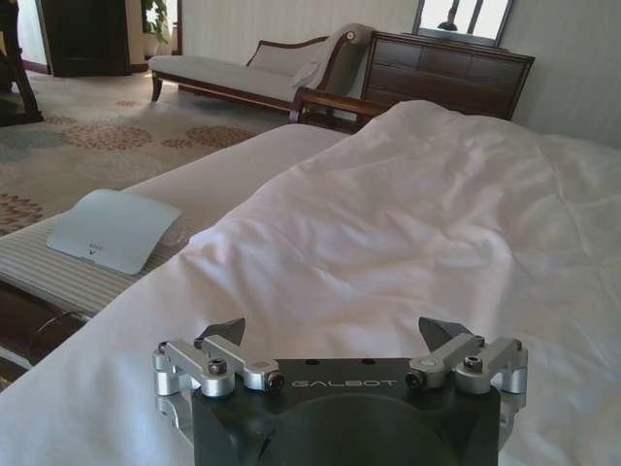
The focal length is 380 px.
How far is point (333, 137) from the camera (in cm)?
159.4
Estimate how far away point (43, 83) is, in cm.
343.5
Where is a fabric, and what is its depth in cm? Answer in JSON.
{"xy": [208, 186], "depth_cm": 98.2}
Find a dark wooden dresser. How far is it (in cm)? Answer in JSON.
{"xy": [473, 80], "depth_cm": 273.8}
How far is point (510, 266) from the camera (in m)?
0.443
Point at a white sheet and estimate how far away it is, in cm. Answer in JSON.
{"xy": [473, 220], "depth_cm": 57.9}
